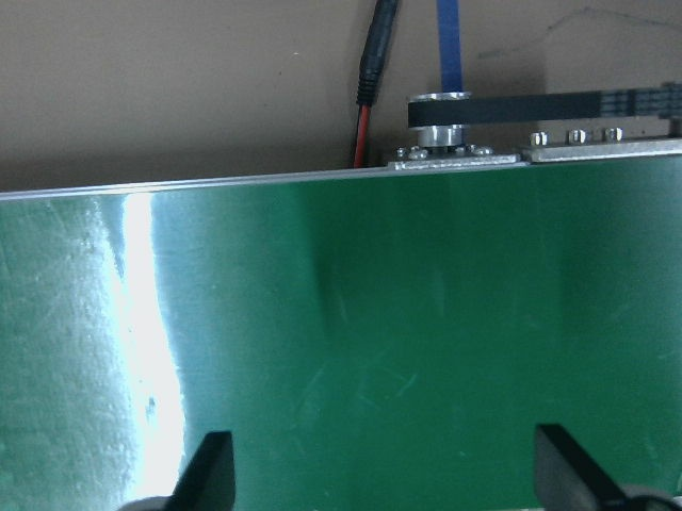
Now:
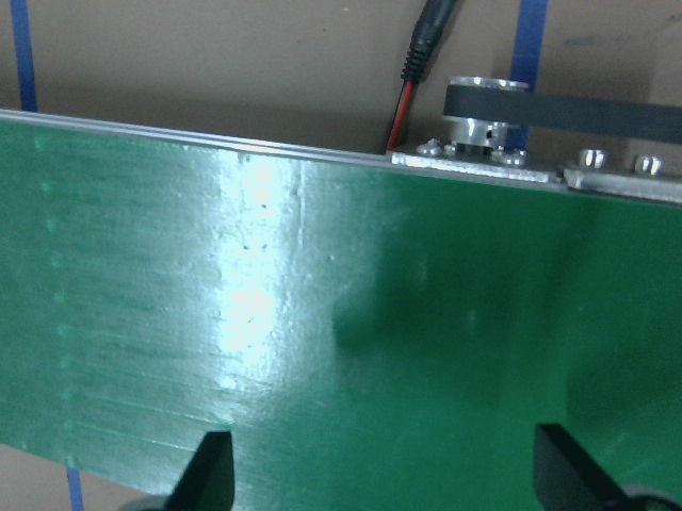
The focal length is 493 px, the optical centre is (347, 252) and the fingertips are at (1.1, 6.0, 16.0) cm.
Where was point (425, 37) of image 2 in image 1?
[372, 68]
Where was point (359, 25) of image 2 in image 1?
[310, 65]
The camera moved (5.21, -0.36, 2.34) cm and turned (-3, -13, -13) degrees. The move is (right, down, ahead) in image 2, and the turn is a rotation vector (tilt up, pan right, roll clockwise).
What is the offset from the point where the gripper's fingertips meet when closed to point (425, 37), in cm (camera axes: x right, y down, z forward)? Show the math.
In image 1: (372, 68)
Lens distortion: small
Without the rotation = (372, 68) rotated by (3, 13, 13) degrees = (536, 53)
Parallax in x = 536 − 425 = 111 px
Pixels from centre = 536 − 347 = 189 px
Depth = (focal length × move right − pixels from centre × move ahead) ÷ parallax = (493 × 5.21 − 189 × 2.34) ÷ 111 = (2568.53 − 442.26) ÷ 111 = 2126.27 ÷ 111 = 19.2 cm
Right of the camera = (x − centre x) × depth ÷ focal length = (425 − 347) × 19.2 ÷ 493 = 3.0 cm
Down from the camera = (y − centre y) × depth ÷ focal length = (37 − 252) × 19.2 ÷ 493 = -8.4 cm
From the fingertips = (right, down, depth) − fingertips = (3.0, -8.4, 19.2) − (1.1, 6.0, 16.0) = (1.9, -14.4, 3.2) cm
If I closed now, would that point be between the fingertips? no
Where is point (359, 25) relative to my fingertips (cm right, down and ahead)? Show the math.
In image 1: (310, 65)
Lens distortion: small
Without the rotation = (310, 65) rotated by (3, 13, 13) degrees = (470, 40)
Parallax in x = 470 − 359 = 111 px
Pixels from centre = 470 − 347 = 123 px
Depth = (focal length × move right − pixels from centre × move ahead) ÷ parallax = (493 × 5.21 − 123 × 2.34) ÷ 111 = (2568.53 − 287.82) ÷ 111 = 2280.71 ÷ 111 = 20.5 cm
Right of the camera = (x − centre x) × depth ÷ focal length = (359 − 347) × 20.5 ÷ 493 = 0.5 cm
Down from the camera = (y − centre y) × depth ÷ focal length = (25 − 252) × 20.5 ÷ 493 = -9.4 cm
From the fingertips = (right, down, depth) − fingertips = (0.5, -9.4, 20.5) − (1.1, 6.0, 16.0) = (-0.6, -15.4, 4.5) cm
If I closed now, would that point be between the fingertips? no
